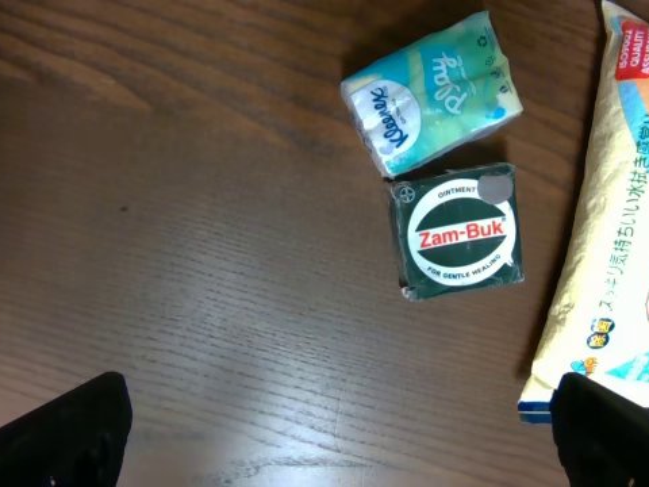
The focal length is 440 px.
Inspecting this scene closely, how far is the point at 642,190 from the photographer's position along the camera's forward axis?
200 mm

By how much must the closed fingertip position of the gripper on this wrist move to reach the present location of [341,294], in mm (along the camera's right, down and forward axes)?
(8, -5, 159)

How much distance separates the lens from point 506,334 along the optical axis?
259 millimetres

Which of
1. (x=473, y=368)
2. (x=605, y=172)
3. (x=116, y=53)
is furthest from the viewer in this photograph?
(x=473, y=368)

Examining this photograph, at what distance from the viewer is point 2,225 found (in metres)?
0.24

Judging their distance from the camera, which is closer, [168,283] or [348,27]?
[348,27]

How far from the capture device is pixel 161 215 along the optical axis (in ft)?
0.80

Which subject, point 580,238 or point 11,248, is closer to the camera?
point 580,238

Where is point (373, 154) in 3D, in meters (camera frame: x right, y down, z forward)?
(0.025, -0.044, 0.218)

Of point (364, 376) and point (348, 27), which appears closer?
point (348, 27)

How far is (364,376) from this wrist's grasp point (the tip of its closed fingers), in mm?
177

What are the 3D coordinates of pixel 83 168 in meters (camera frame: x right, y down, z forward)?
(-0.130, -0.040, 0.240)

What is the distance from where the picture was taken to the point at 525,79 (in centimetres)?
23.1

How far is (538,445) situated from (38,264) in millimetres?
321

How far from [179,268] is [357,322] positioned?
107 millimetres

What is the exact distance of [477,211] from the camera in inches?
8.67

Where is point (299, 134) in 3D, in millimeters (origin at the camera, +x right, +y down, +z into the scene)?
(-13, -58, 237)

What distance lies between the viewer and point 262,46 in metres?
0.23

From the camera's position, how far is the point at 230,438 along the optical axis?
0.27 m

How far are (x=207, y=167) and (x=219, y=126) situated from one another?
0.074 ft

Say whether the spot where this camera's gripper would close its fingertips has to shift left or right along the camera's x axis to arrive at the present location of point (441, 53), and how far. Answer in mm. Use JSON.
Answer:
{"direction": "right", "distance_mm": 52}

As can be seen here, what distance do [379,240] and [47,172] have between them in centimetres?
18.4

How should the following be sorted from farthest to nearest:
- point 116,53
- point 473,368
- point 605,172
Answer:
point 473,368 > point 116,53 > point 605,172

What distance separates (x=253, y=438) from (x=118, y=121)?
200 mm

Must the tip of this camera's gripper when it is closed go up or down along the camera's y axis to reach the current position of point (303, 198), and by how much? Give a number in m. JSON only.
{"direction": "up", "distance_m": 0.059}

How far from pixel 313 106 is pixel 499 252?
0.407 ft

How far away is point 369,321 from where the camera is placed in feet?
0.84
